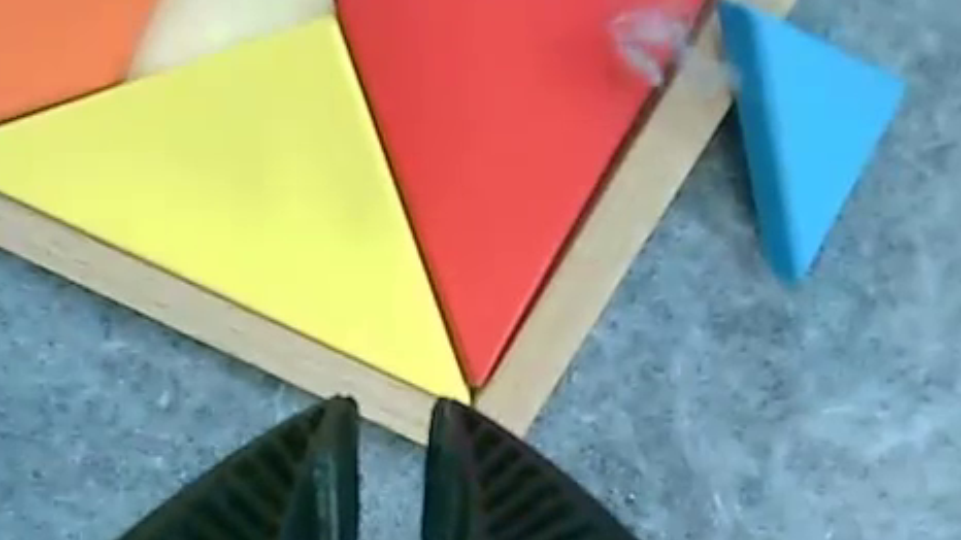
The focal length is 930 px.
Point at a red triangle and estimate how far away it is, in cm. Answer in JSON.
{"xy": [508, 50], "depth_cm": 13.7}
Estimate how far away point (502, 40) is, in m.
0.14
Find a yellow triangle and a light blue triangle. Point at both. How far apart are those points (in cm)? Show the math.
Yellow triangle: pixel (234, 167), depth ≈ 14.4 cm
Light blue triangle: pixel (815, 106), depth ≈ 13.5 cm
Difference in the image plane ≈ 8.6 cm
Depth difference = 14.4 - 13.5 = 0.9 cm
Distance = sqrt(difference in the image plane^2 + depth difference^2) = sqrt(8.6^2 + 0.9^2) = 8.6 cm
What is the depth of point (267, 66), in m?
0.14
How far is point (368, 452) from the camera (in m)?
0.17
